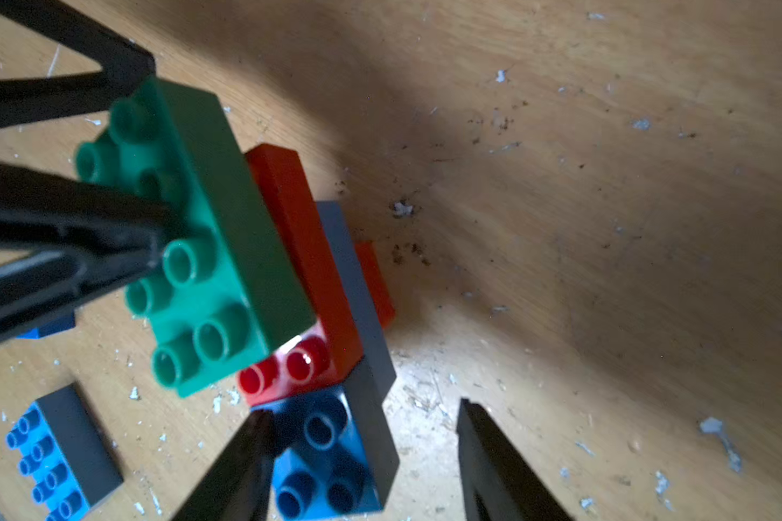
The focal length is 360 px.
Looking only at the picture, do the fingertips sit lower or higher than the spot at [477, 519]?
Higher
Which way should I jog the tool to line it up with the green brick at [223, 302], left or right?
Left
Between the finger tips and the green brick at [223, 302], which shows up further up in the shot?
The green brick at [223, 302]
